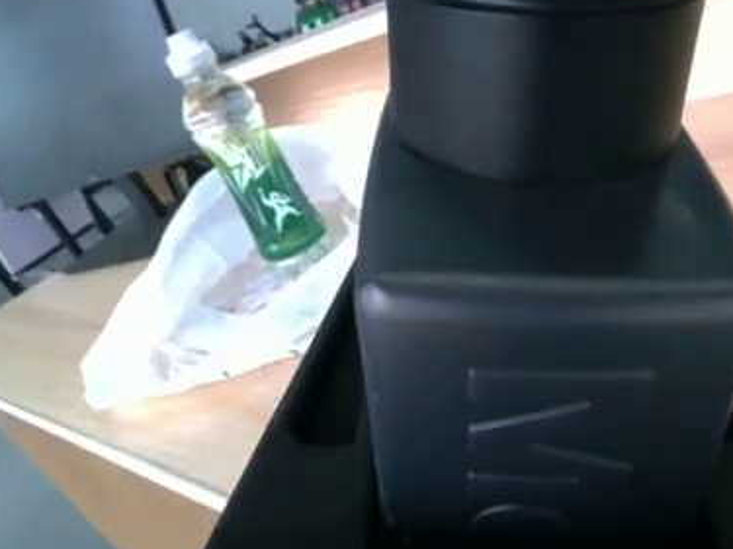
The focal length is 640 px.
From where this photo was taken, how far away is the point at x=538, y=86 (cm)? Roughly is fine. Number only.
Answer:
6
From where this photo was taken, how far away is the point at x=698, y=464 (cm)? Roughly is fine. Number only.
Answer:
6
From where this photo was taken, how far away is the point at x=75, y=28 (cm)? Roughly is fine. Number only.
Answer:
88
From where this photo was taken, how far away is the point at x=215, y=495 (cm)? Roughly is fine. Number only.
Answer:
40
From where this photo was taken, how far away is the point at x=518, y=75 (cm)? Roughly is fine. Number only.
Answer:
6
